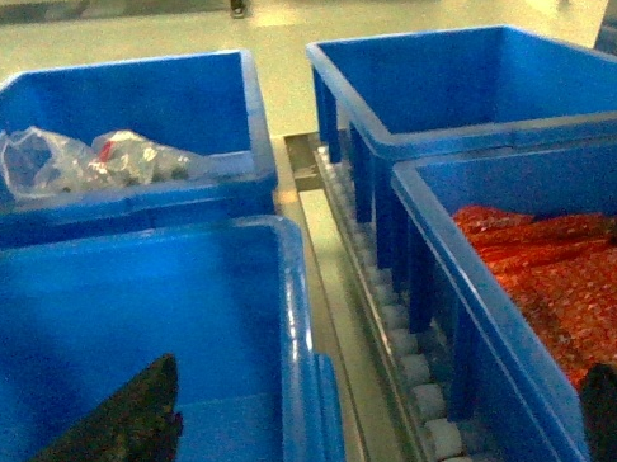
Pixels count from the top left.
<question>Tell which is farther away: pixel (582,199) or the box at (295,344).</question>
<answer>Pixel (582,199)</answer>
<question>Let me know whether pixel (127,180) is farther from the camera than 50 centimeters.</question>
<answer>Yes</answer>
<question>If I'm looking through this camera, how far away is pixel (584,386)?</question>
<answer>9.6 centimeters</answer>
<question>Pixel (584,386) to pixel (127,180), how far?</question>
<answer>59.4 centimeters</answer>
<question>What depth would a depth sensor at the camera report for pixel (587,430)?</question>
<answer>9.5 centimeters</answer>
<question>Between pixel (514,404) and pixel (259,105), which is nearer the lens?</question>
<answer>Pixel (514,404)</answer>
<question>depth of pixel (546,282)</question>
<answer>37.1 centimeters</answer>
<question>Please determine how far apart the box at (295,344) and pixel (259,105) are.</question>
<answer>40.3 centimeters</answer>
